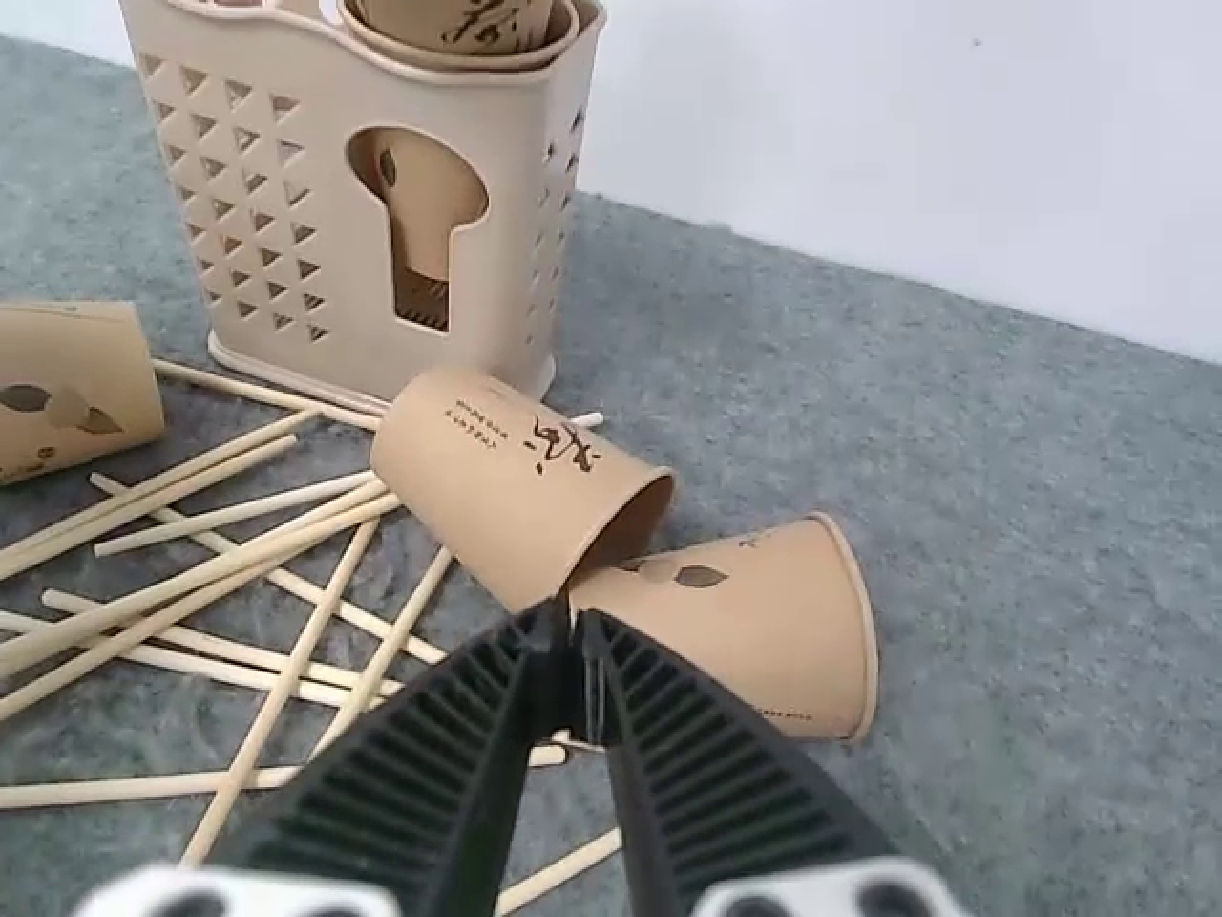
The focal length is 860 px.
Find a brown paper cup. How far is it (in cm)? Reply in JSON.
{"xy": [527, 495], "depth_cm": 26.4}
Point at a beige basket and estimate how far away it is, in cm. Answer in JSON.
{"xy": [264, 94], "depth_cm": 27.8}
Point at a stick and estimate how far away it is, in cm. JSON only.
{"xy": [329, 488], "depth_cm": 32.0}
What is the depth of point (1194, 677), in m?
0.334
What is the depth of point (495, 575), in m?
0.276
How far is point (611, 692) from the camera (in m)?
0.108
